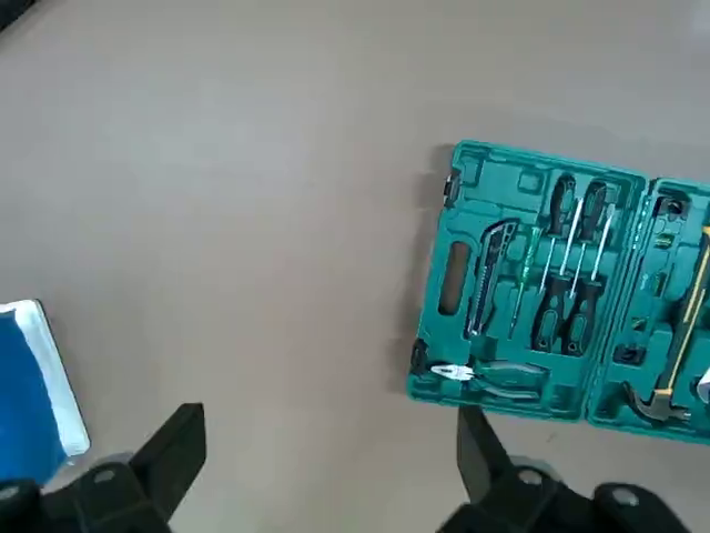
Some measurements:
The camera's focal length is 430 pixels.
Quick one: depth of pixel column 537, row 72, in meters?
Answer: Pixel column 537, row 72 sits about 0.555 meters away.
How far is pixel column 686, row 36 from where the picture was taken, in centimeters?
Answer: It's 54.8 centimeters away.
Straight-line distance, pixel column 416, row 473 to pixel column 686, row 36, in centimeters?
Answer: Roughly 70.2 centimeters in a straight line.
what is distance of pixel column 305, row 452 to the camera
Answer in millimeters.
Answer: About 650 millimeters.
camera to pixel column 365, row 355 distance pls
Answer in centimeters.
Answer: 62.3 centimeters.
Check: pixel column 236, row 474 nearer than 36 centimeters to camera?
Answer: Nope
